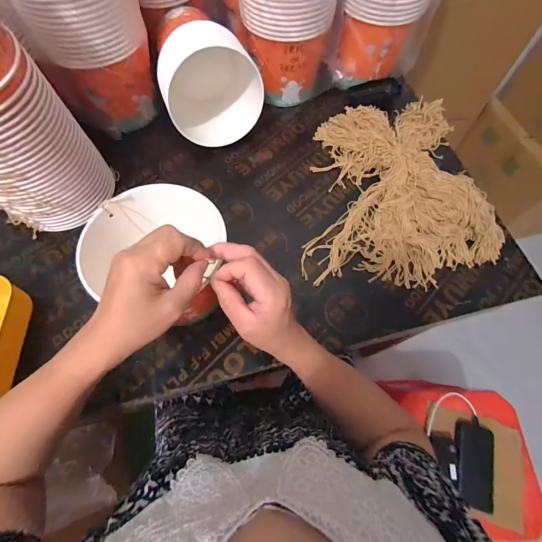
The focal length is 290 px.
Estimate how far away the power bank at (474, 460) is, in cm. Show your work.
Opposite edges: (474, 419), (474, 509)
Real span ≈ 19.3 cm
Span in the image = 509 - 419 = 90 px
Distance = focal length × real span / span in the image = 290 × 19.3 / 90 = 62.2 cm
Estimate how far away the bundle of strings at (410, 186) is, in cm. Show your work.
Opposite edges: (304, 246), (503, 246)
Real span ≈ 34.8 cm
Span in the image = 503 - 304 = 199 px
Distance = focal length × real span / span in the image = 290 × 34.8 / 199 = 50.7 cm
